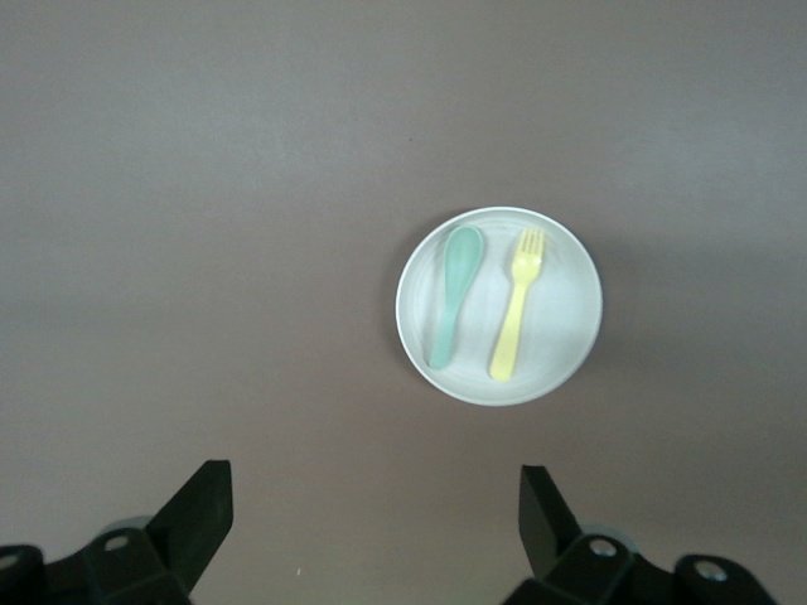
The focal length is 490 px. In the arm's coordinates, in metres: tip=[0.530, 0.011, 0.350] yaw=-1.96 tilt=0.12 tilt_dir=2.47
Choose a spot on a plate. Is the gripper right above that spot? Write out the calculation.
Plate: pixel (561, 366)
Spot straight below the gripper: (408, 302)
Offset right in the image ≈ 0.156 m
Offset up in the image ≈ -0.067 m
Image right, in the arm's axes = (cos(yaw), sin(yaw)) = (cos(-1.96), sin(-1.96)) = (-0.379, -0.925)
Image up, in the arm's axes = (-sin(yaw), cos(yaw)) = (0.925, -0.379)
Move = offset right × image right + offset up × image up = 0.156 × (-0.379, -0.925) + (-0.067) × (0.925, -0.379) = (-0.121, -0.119) m
Target = tip + move = (0.530, 0.011) + (-0.121, -0.119) = (0.409, -0.108) m
Length of the move = √((-0.121)² + (-0.119)²) = 0.170 m
Lined up (within 0.02 m)? 0.170 ≥ 0.02, so no
